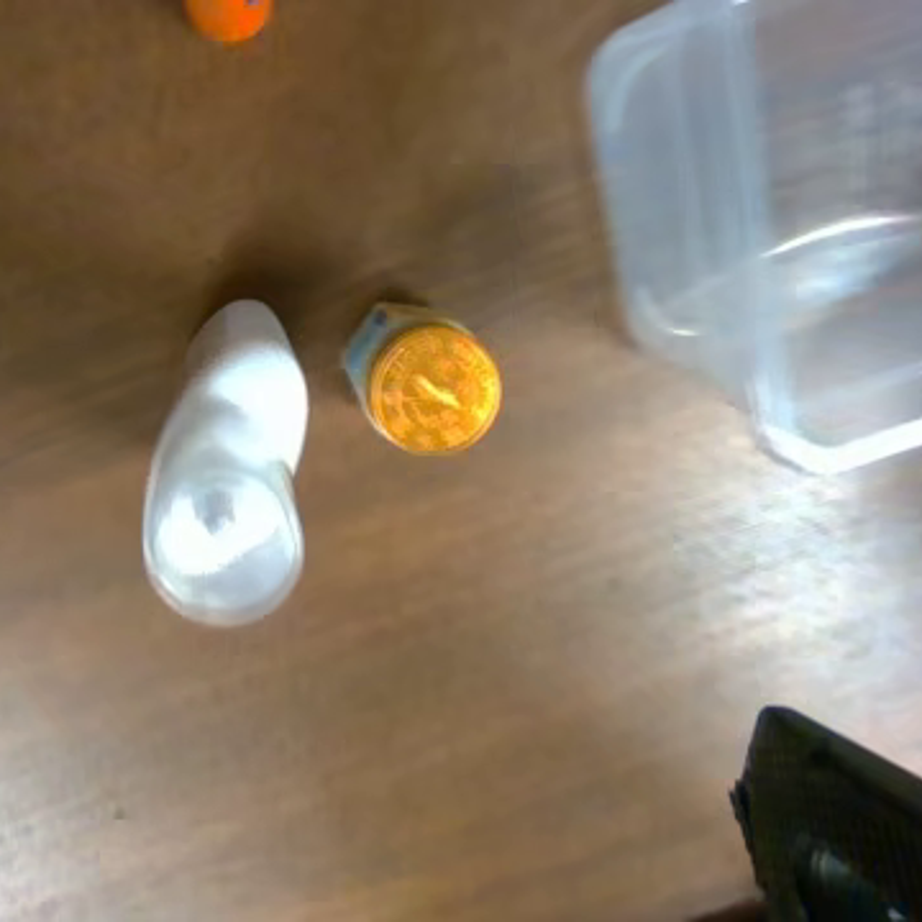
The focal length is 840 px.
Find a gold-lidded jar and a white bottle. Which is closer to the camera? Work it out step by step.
Gold-lidded jar: at (423, 385), depth ≈ 24.4 cm
White bottle: at (226, 467), depth ≈ 16.5 cm
Comparison: 16.5 < 24.4
Closer to the camera: white bottle
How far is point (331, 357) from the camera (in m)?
0.290
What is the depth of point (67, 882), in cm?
34.5
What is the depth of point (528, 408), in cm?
30.6
